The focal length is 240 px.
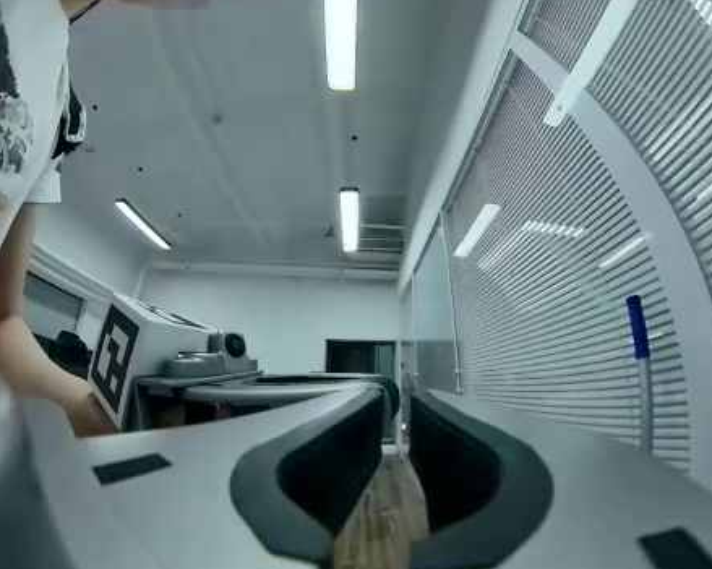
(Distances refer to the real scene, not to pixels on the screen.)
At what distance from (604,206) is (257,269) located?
4519mm

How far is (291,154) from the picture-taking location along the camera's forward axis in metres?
2.840

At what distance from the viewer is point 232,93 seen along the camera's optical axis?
2.047 m

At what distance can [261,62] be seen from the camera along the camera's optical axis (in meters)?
1.779

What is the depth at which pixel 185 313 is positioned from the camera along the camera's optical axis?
165.24 inches

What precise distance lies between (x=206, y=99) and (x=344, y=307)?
140.20 inches

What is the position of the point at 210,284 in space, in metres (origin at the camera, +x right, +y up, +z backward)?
(-2.766, -0.018, -4.409)

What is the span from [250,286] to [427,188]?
11.665 feet

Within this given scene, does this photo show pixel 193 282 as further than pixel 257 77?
Yes

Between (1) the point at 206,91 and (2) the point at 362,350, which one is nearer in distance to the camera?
(1) the point at 206,91

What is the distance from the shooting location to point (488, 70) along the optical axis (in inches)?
34.66

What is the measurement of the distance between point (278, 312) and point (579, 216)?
432.4cm

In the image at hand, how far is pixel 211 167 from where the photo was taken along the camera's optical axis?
9.387 feet

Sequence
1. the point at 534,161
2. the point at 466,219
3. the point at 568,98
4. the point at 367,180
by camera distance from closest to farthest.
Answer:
1. the point at 568,98
2. the point at 534,161
3. the point at 466,219
4. the point at 367,180

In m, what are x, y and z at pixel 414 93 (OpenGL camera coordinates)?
(0.554, 2.004, -2.099)

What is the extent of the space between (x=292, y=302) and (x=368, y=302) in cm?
135.0

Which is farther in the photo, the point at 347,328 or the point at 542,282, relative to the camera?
the point at 347,328

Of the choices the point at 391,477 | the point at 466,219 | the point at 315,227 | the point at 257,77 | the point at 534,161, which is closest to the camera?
the point at 534,161

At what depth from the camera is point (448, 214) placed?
5.612 ft

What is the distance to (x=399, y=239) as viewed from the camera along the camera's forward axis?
12.887 ft

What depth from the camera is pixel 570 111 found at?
0.460 meters

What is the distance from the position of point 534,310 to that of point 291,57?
2722mm

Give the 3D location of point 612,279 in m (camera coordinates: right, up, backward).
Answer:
(0.601, 0.004, -0.396)
